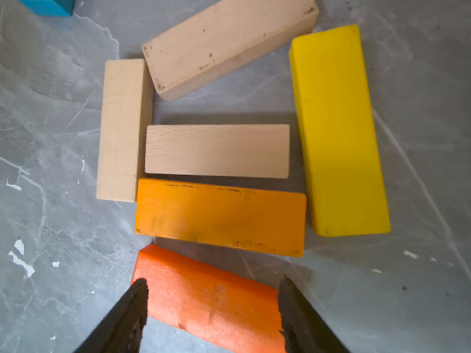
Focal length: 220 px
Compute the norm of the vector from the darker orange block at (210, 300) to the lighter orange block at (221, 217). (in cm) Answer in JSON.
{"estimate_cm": 3.8}
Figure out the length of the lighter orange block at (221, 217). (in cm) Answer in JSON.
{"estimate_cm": 8.8}
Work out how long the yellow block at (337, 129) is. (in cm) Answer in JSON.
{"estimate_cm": 9.1}
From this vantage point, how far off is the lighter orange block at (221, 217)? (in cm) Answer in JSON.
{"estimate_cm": 11.4}
